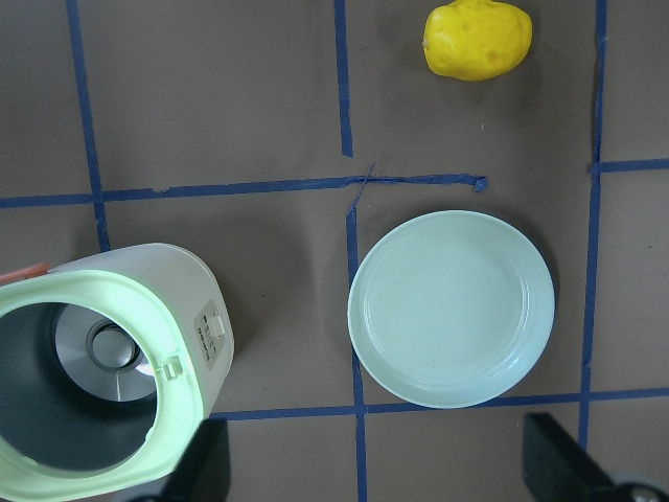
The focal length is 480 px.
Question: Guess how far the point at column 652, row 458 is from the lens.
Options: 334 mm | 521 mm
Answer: 521 mm

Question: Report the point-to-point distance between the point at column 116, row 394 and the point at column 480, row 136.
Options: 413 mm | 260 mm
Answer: 413 mm

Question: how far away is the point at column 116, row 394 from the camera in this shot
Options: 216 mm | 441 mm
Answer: 441 mm

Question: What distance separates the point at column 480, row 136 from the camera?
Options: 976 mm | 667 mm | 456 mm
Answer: 456 mm

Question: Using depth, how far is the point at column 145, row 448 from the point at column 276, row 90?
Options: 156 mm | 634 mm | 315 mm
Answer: 315 mm

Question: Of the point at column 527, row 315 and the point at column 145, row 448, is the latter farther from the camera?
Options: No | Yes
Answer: No

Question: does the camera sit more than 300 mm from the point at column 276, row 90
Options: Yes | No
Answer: Yes

